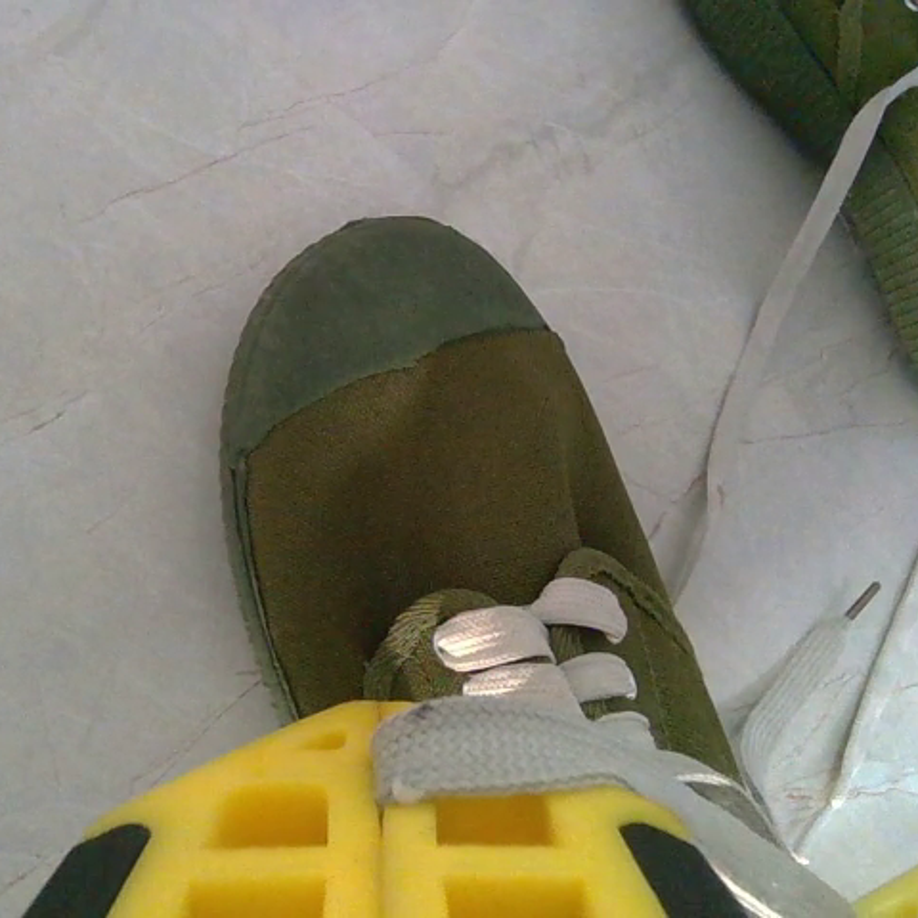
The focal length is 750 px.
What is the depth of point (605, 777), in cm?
7.0
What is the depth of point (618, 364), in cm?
24.0
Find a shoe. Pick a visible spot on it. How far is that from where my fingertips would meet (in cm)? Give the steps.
Where the fingertips would meet: at (383, 745), depth ≈ 9.3 cm
Shoe: at (419, 473), depth ≈ 16.4 cm
Forward = object depth - fingertip depth = 16.4 - 9.3 = 7.1 cm
Right of the fingertips ≈ 0.8 cm
Down from the fingertips ≈ -3.3 cm
Distance = sqrt(forward^2 + right^2 + down^2) = sqrt(7.1^2 + 0.8^2 + (-3.3)^2) = 7.9 cm
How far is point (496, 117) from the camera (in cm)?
24.6
